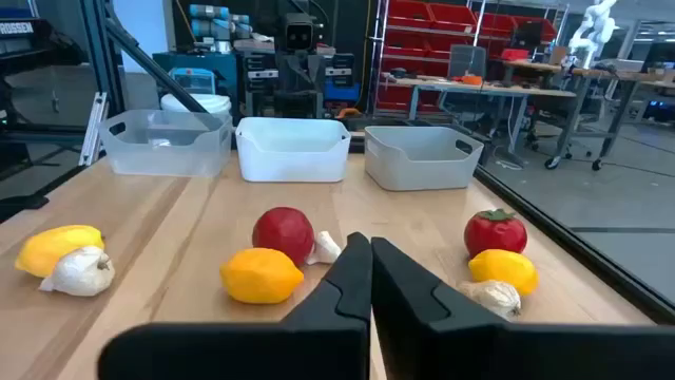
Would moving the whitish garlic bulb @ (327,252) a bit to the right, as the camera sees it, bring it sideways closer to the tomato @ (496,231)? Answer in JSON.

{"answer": "yes"}

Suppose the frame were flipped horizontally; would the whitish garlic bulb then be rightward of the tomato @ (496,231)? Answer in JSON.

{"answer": "yes"}

